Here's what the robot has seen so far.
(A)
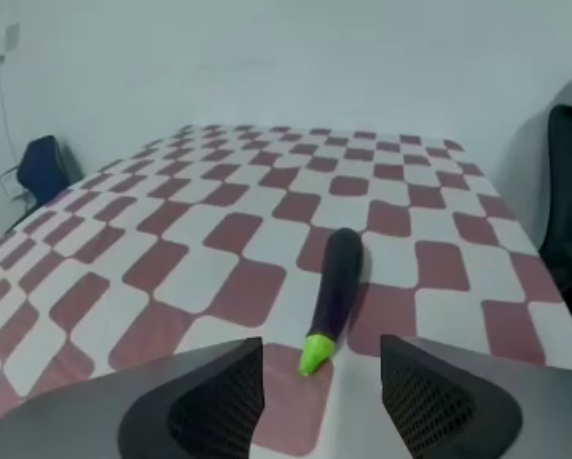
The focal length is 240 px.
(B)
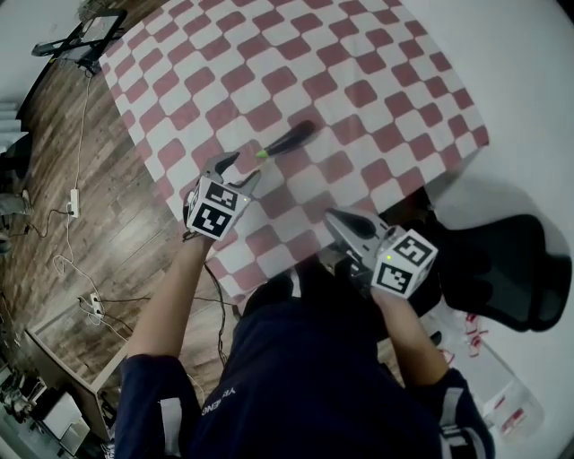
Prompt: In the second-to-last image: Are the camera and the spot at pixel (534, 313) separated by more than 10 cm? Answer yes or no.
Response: yes

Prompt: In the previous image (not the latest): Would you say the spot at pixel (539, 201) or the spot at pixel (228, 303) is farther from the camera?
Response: the spot at pixel (539, 201)

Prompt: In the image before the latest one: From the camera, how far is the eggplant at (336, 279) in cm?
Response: 22.2 cm

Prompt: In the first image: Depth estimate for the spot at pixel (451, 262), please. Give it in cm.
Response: 25.4 cm

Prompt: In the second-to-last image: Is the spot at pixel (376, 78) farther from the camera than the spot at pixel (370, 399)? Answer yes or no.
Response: yes

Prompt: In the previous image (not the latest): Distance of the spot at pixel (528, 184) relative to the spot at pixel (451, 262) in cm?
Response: 73.9 cm

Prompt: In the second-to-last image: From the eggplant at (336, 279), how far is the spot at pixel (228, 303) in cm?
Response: 11.5 cm

